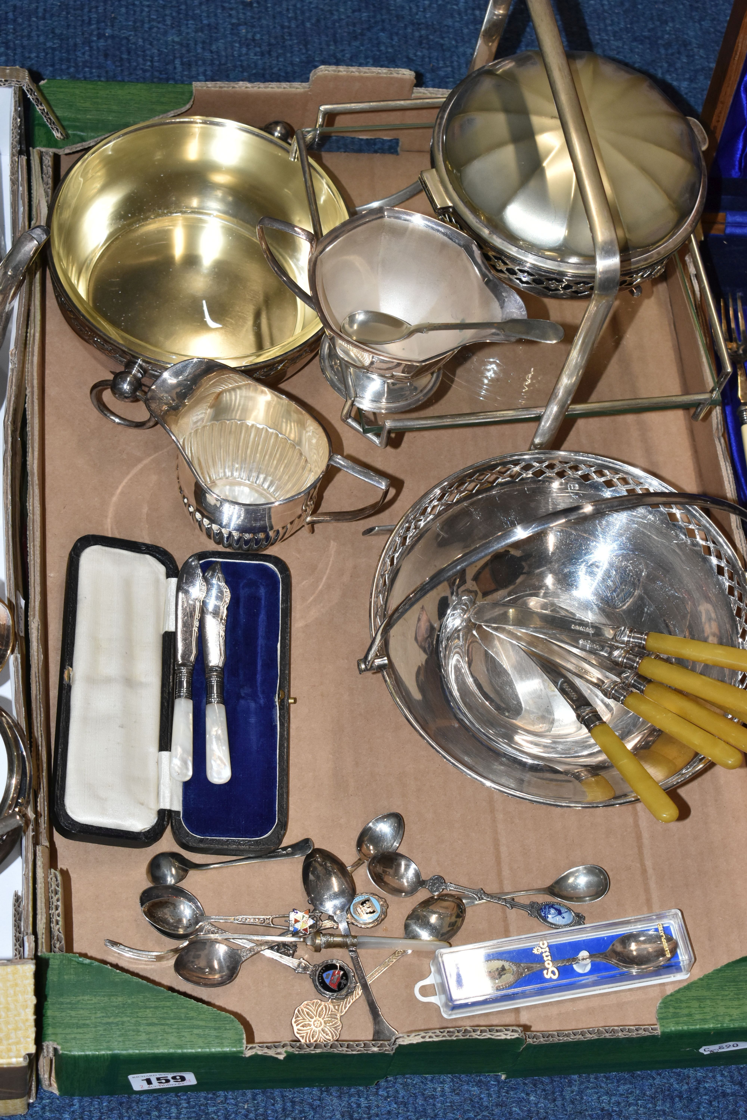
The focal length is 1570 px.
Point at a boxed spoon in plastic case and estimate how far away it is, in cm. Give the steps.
Pixel: (559, 965)
Edges: (415, 988), (689, 943)
Apparent span = sqrt((689 - 415)**2 + (988 - 943)**2) = 278 px
Physical span ~ 14.7 cm
Depth = focal length * physical span / apparent span = 1570 * 14.7 / 278 = 83.0 cm
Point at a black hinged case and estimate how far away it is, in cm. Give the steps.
Pixel: (141, 703)
Edges: (150, 544), (188, 849)
Apparent span = sqrt((188 - 150)**2 + (849 - 544)**2) = 307 px
Physical span ~ 16.7 cm
Depth = focal length * physical span / apparent span = 1570 * 16.7 / 307 = 85.4 cm
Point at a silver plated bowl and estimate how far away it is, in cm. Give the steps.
Pixel: (542, 183)
Edges: (432, 147), (703, 198)
Apparent span = sqrt((703 - 432)**2 + (198 - 147)**2) = 276 px
Physical span ~ 14.5 cm
Depth = focal length * physical span / apparent span = 1570 * 14.5 / 276 = 82.5 cm
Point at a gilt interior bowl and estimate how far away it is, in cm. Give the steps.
Pixel: (186, 246)
Edges: (54, 204), (303, 282)
Apparent span = sqrt((303 - 54)**2 + (282 - 204)**2) = 261 px
Physical span ~ 15.7 cm
Depth = focal length * physical span / apparent span = 1570 * 15.7 / 261 = 94.4 cm
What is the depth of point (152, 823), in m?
0.833
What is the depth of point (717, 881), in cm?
87.5
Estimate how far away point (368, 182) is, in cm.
102.0
